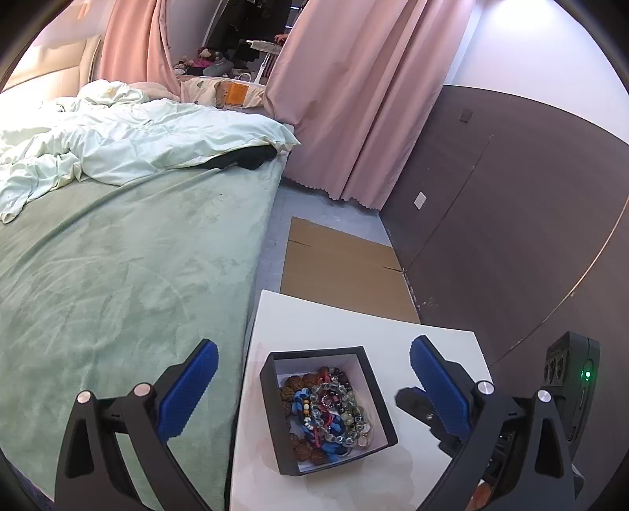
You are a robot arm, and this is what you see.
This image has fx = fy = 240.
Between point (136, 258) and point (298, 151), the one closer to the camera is point (136, 258).
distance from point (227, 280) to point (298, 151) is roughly 1396mm
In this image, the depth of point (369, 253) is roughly 1402mm.
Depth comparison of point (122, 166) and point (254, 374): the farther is point (122, 166).
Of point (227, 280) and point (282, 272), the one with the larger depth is point (282, 272).
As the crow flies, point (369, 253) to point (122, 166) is 1281mm.
